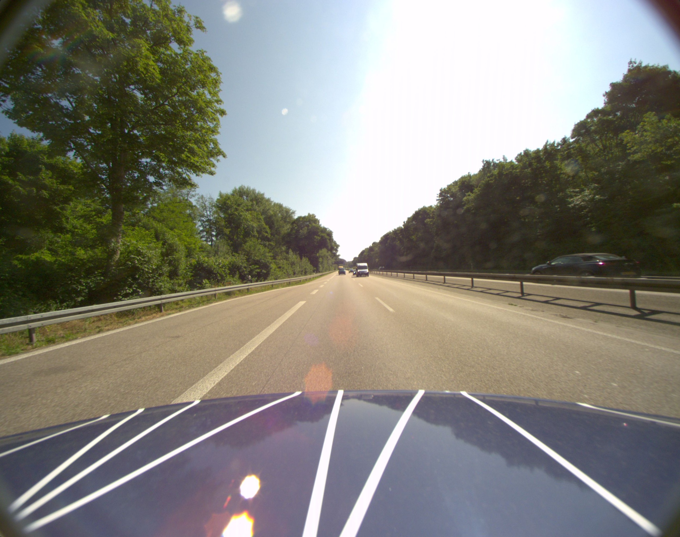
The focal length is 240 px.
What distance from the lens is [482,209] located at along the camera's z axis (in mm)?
37594

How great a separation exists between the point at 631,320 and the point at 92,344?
13.7 metres

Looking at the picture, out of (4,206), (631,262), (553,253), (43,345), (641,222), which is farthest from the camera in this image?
(553,253)

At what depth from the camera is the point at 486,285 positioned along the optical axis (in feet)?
48.7

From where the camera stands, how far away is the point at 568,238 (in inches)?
952

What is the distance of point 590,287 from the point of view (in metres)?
7.33

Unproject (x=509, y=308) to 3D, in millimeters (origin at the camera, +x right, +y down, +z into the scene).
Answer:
(6276, 1406, 8919)

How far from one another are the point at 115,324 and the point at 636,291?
1563cm

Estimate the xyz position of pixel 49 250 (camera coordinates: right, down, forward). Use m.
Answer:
(-19.51, -1.37, 15.96)

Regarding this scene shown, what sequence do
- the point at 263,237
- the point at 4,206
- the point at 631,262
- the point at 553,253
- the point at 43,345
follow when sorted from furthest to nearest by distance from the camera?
the point at 263,237 → the point at 553,253 → the point at 4,206 → the point at 631,262 → the point at 43,345

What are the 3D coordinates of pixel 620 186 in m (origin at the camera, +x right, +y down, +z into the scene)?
(24.90, -7.52, 21.30)

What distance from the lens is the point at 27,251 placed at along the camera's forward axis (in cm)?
1532

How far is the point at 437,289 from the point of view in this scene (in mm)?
16291

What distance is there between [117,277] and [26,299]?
8.17 feet

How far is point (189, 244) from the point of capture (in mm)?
33109

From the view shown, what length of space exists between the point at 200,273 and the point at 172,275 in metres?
3.00

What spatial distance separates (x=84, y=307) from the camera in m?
8.42

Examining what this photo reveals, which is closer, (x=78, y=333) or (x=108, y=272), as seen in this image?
(x=78, y=333)

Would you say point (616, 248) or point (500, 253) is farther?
point (500, 253)

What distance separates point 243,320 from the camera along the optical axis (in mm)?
8320

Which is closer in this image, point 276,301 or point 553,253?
point 276,301

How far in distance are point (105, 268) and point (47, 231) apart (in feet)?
47.3

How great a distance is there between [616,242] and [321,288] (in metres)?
24.8
